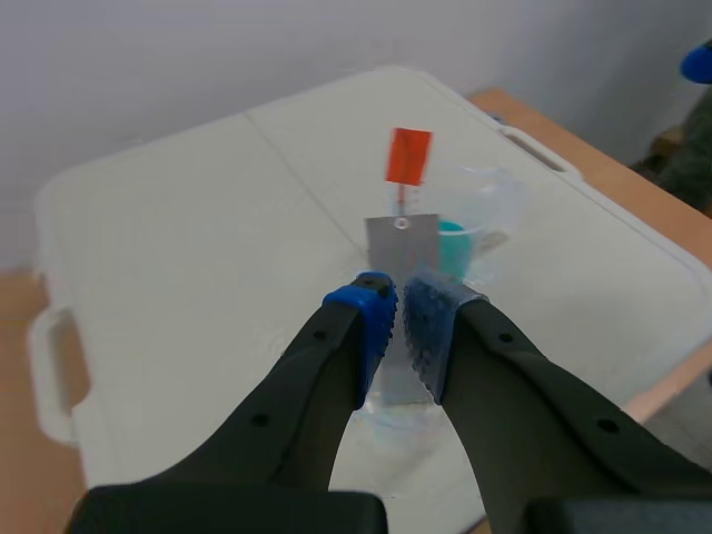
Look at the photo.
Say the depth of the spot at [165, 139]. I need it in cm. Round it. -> 54 cm
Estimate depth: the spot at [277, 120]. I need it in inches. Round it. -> 22 in
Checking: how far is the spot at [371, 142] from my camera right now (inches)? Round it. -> 21 in
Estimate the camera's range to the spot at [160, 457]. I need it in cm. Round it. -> 30 cm
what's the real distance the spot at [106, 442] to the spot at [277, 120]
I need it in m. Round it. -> 0.42 m
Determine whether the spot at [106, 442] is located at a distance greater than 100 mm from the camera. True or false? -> True
